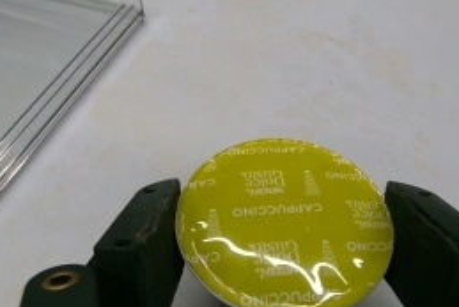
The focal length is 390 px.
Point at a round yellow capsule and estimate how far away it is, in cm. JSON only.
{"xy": [284, 226], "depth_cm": 8.6}
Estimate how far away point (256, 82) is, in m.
0.180
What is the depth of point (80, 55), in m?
0.182
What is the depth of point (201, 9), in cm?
21.0
